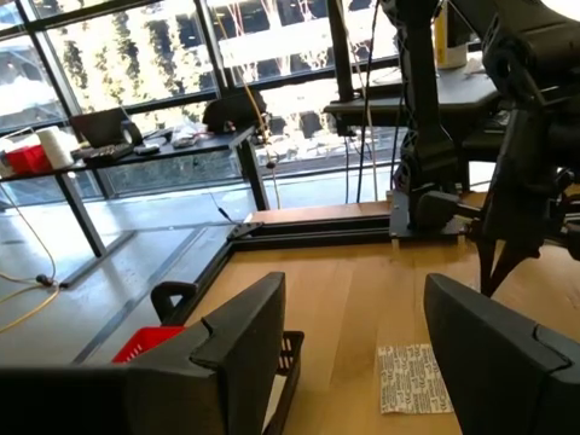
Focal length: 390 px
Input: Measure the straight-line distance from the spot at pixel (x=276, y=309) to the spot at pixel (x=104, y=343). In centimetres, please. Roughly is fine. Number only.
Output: 218
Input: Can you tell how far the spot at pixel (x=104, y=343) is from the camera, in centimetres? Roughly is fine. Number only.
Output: 198
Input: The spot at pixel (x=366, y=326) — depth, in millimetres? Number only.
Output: 498
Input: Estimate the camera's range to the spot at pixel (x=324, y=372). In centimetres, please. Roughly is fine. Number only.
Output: 45
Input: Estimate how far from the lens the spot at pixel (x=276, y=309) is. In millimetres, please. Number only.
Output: 91
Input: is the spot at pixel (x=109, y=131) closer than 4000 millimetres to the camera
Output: yep
